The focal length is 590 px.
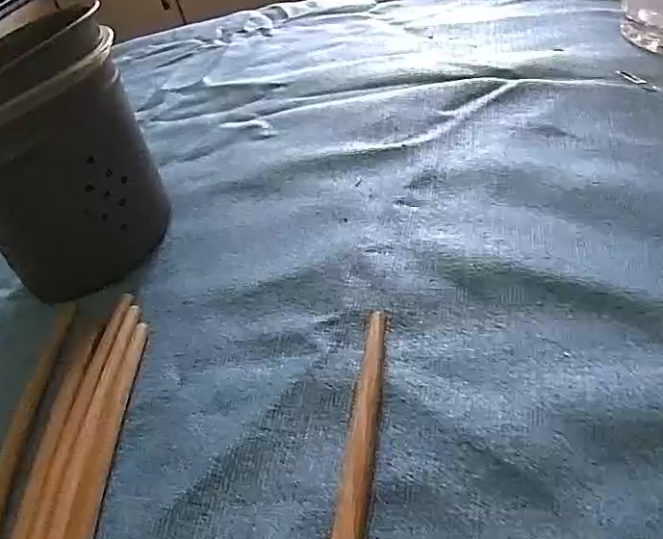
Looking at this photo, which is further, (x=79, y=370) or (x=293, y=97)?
(x=293, y=97)

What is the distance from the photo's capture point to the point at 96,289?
0.229 metres

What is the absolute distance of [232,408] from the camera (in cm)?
16.7

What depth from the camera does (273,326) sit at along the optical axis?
0.623 ft

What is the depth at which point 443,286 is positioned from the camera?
0.611 ft

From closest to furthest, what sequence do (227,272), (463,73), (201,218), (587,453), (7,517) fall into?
(587,453), (7,517), (227,272), (201,218), (463,73)

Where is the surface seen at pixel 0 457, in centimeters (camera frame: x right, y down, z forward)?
(-11.2, 5.5, 16.8)

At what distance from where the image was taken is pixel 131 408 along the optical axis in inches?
6.99

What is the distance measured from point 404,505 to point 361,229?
0.363ft

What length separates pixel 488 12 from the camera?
0.394 metres

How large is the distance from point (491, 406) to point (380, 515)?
0.137 feet

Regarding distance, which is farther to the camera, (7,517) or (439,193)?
(439,193)

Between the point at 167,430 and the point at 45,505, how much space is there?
0.044 m

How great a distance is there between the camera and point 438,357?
0.545 feet

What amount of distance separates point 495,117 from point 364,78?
9.0 cm

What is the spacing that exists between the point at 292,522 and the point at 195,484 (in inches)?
1.20

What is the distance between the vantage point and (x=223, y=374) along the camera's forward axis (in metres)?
0.179

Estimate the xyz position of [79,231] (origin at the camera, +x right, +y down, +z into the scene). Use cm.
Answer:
(-9.5, -1.9, 21.2)

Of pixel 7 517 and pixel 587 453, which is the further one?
pixel 7 517

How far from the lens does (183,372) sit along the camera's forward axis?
0.184m

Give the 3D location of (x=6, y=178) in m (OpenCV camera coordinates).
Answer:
(-0.115, -0.039, 0.189)

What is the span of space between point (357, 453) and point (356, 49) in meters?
0.295

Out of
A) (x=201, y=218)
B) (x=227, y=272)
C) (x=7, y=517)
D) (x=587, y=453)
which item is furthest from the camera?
(x=201, y=218)
